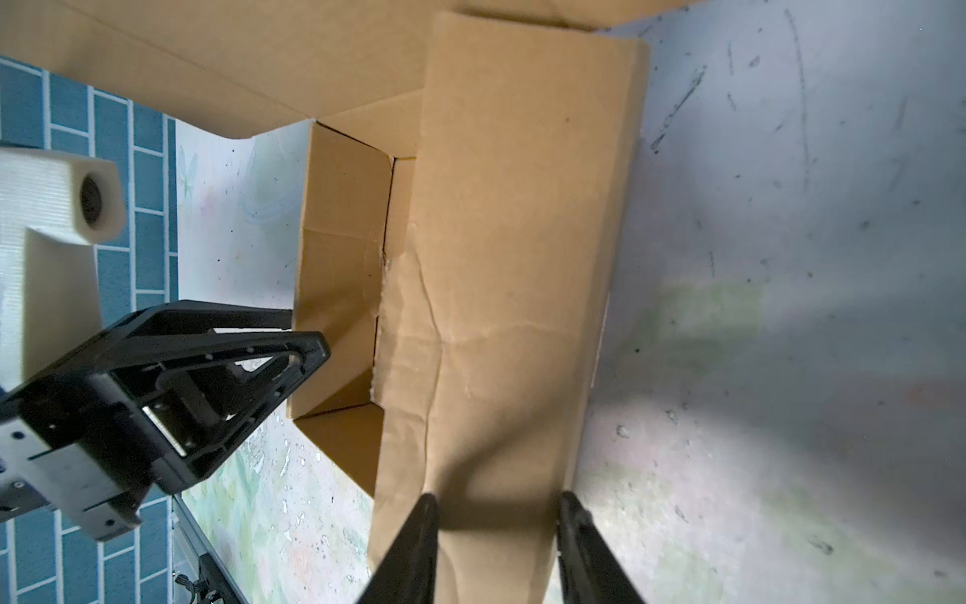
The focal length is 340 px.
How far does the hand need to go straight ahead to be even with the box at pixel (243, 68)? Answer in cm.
6.7 centimetres
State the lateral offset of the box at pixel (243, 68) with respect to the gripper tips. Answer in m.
0.080 metres to the left
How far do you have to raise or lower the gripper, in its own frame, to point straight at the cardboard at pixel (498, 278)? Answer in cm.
5.8 centimetres up
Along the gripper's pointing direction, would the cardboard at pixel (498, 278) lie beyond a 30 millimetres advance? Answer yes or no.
no
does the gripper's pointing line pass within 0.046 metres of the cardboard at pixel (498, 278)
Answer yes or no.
no
